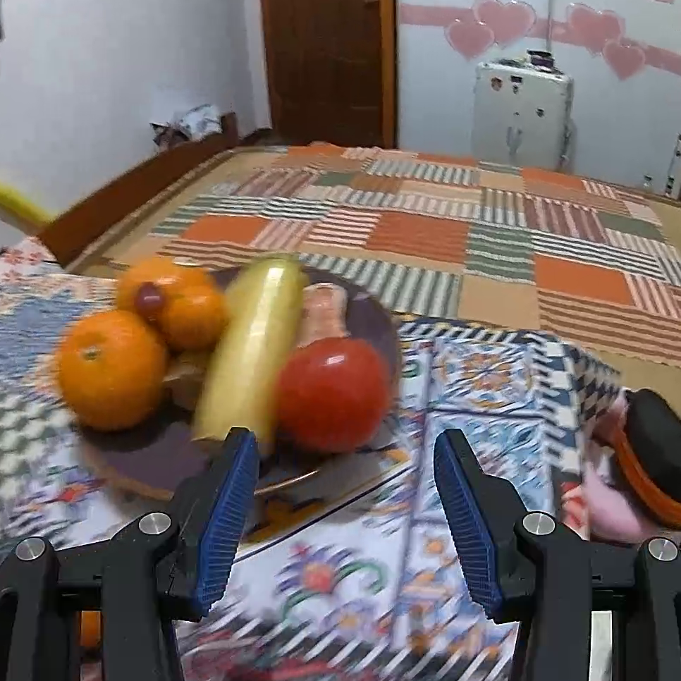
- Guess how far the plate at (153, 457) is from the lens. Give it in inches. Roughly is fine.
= 8
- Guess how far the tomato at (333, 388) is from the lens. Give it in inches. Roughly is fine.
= 7
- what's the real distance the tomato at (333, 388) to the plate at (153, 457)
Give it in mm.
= 104
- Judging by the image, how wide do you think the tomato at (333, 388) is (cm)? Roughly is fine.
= 5
